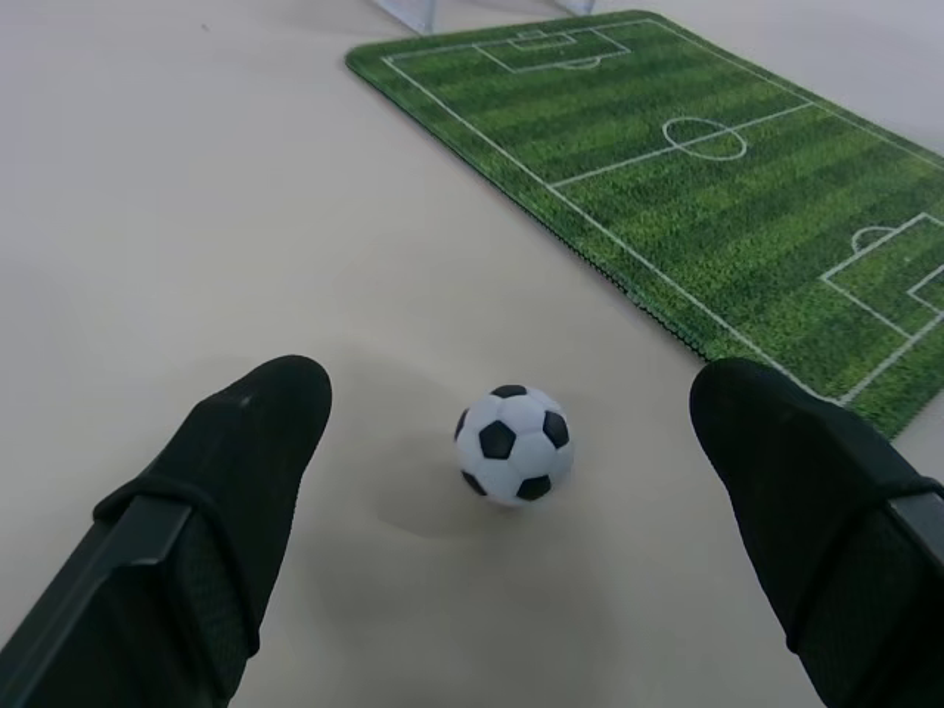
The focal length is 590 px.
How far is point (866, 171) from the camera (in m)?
0.233
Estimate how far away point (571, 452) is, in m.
0.114
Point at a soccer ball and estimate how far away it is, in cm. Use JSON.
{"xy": [511, 444], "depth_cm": 10.9}
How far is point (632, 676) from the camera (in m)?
0.096
